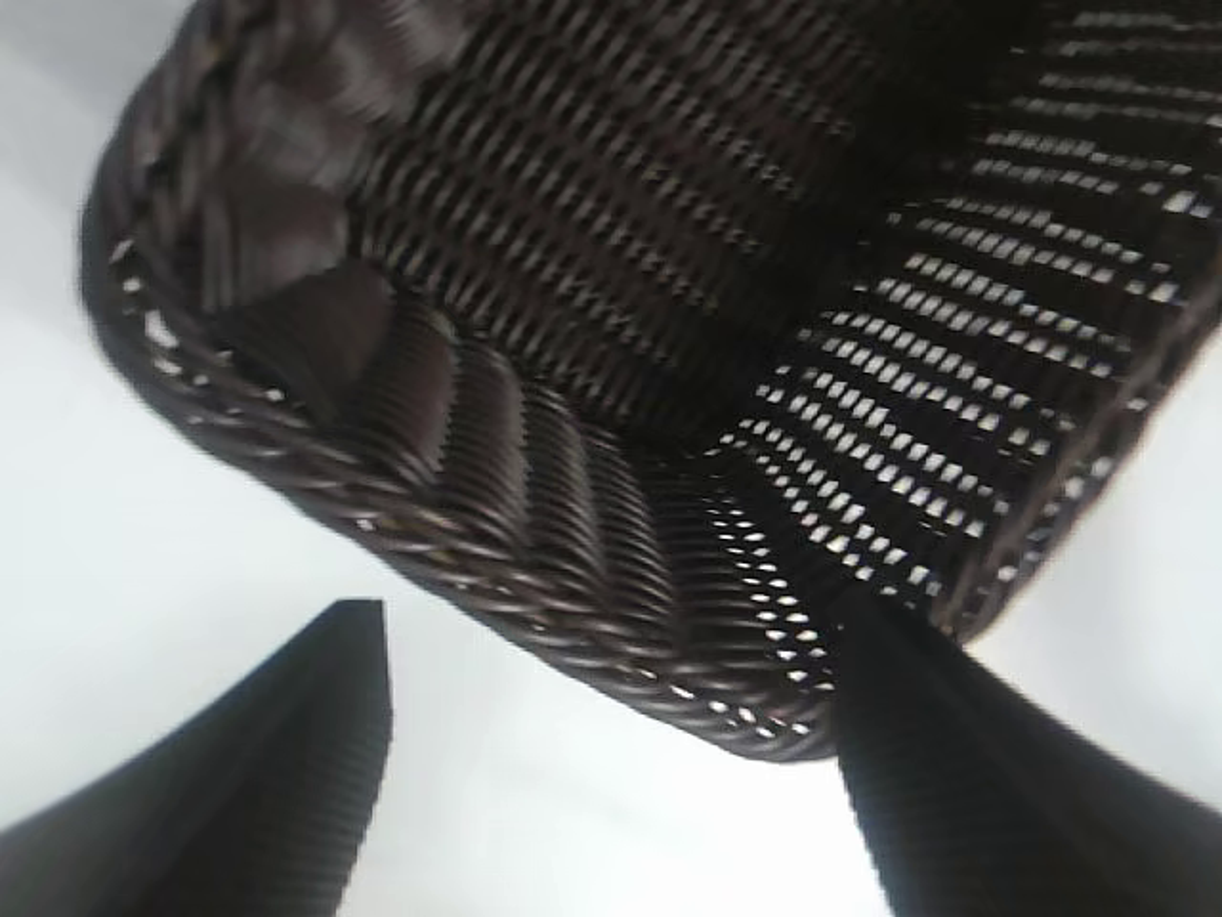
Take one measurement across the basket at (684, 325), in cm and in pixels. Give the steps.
True size ~ 20.9 cm
Edge pixels: (128, 380), (1175, 380)
Size in pixels = 1175 - 128 = 1047 px
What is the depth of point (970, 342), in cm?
25.6
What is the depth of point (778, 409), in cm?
29.3
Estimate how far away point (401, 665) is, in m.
0.298
